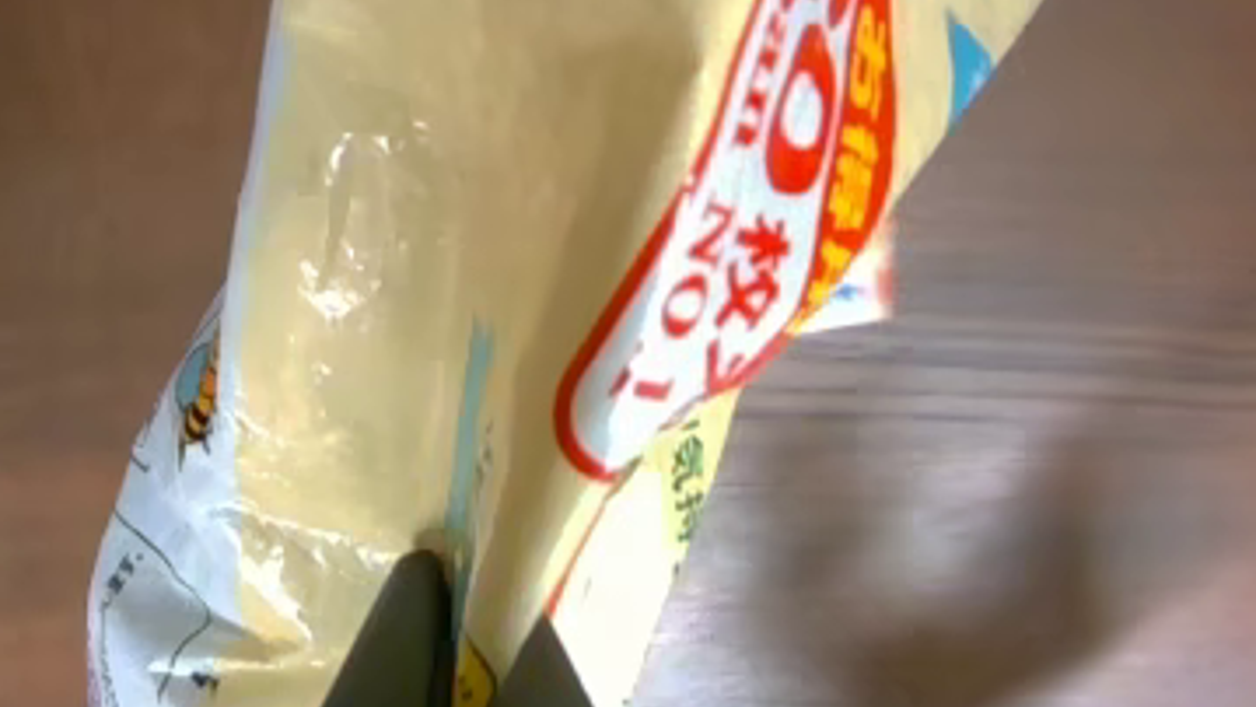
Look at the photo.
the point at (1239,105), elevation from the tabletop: 0.000 metres
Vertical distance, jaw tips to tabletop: 0.211 metres
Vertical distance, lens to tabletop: 0.290 metres
